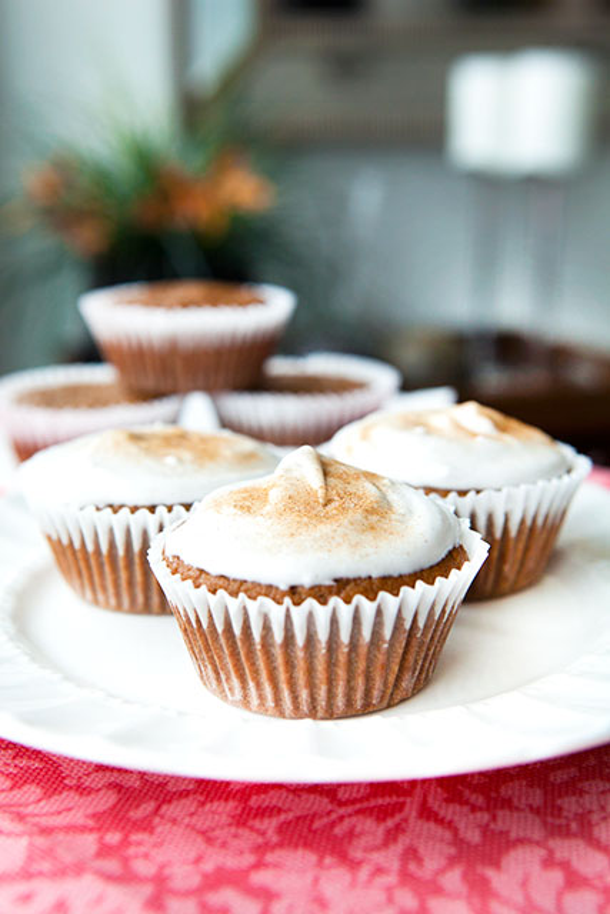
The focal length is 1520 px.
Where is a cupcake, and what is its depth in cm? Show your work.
Location: (316, 587)
Edge pixels: (167, 596), (473, 576)
Span in pixels = √((473 - 167)² + (596 - 576)²) = 307 px
True span ≈ 6.3 cm
Distance = focal length · true span / span in pixels = 1520 · 6.3 / 307 = 31.2 cm
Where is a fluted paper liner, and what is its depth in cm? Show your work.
Location: (317, 641)
Edge pixels: (189, 647), (446, 636)
Span in pixels = √((446 - 189)² + (647 - 636)²) = 257 px
True span ≈ 5.3 cm
Distance = focal length · true span / span in pixels = 1520 · 5.3 / 257 = 31.3 cm
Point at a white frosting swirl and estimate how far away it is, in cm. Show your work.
Location: (313, 526)
Edge pixels: (165, 534), (456, 523)
Span in pixels = √((456 - 165)² + (534 - 523)²) = 291 px
True span ≈ 6.1 cm
Distance = focal length · true span / span in pixels = 1520 · 6.1 / 291 = 31.9 cm
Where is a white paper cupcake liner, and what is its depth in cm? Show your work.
Location: (315, 609)
Edge pixels: (175, 606), (466, 589)
Span in pixels = √((466 - 175)² + (606 - 589)²) = 291 px
True span ≈ 6.0 cm
Distance = focal length · true span / span in pixels = 1520 · 6.0 / 291 = 31.3 cm
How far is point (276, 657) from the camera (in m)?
0.313
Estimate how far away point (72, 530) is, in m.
0.373
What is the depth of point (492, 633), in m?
0.351
